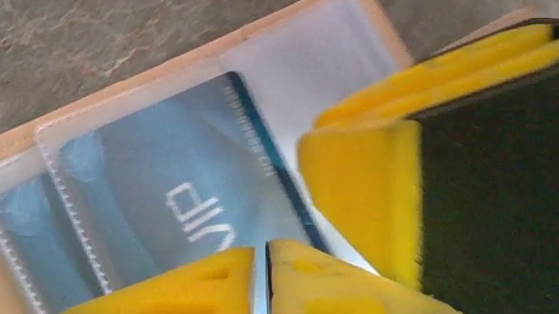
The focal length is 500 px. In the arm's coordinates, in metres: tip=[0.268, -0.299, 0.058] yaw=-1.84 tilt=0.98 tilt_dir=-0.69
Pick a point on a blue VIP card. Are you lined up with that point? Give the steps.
Blue VIP card: at (181, 180)
Going straight down, the gripper lands at: (174, 277)
Offset right in the picture ≈ 0.000 m
Offset up in the picture ≈ 0.025 m
Picture right, in the arm's axes = (cos(yaw), sin(yaw)) = (cos(-1.84), sin(-1.84)) = (-0.266, -0.964)
Picture up, in the arm's axes = (-sin(yaw), cos(yaw)) = (0.964, -0.266)
Move = offset right × picture right + offset up × picture up = 0.000 × (-0.266, -0.964) + 0.025 × (0.964, -0.266) = (0.024, -0.007) m
New position = tip + move = (0.268, -0.299) + (0.024, -0.007) = (0.292, -0.306) m
Length of the move = √(0.024² + (-0.007)²) = 0.025 m
Lined up (within 0.02 m)? 0.025 ≥ 0.02, so no
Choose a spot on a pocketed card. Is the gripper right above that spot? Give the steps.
Pocketed card: at (18, 202)
Going straight down, the gripper lands at: (174, 277)
Offset right in the picture ≈ -0.040 m
Offset up in the picture ≈ 0.016 m
Picture right, in the arm's axes = (cos(yaw), sin(yaw)) = (cos(-1.84), sin(-1.84)) = (-0.266, -0.964)
Picture up, in the arm's axes = (-sin(yaw), cos(yaw)) = (0.964, -0.266)
Move = offset right × picture right + offset up × picture up = -0.040 × (-0.266, -0.964) + 0.016 × (0.964, -0.266) = (0.026, 0.034) m
New position = tip + move = (0.268, -0.299) + (0.026, 0.034) = (0.294, -0.265) m
Length of the move = √(0.026² + 0.034²) = 0.043 m
Lined up (within 0.02 m)? 0.043 ≥ 0.02, so no
